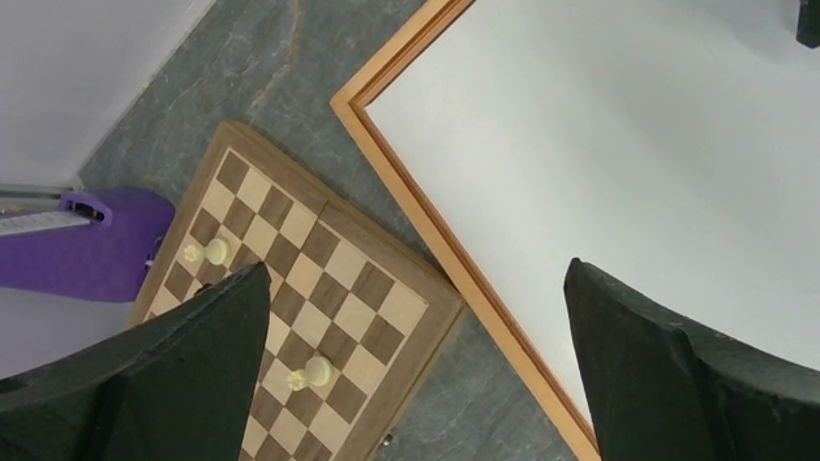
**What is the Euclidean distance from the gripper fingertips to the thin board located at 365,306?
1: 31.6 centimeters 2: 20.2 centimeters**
1

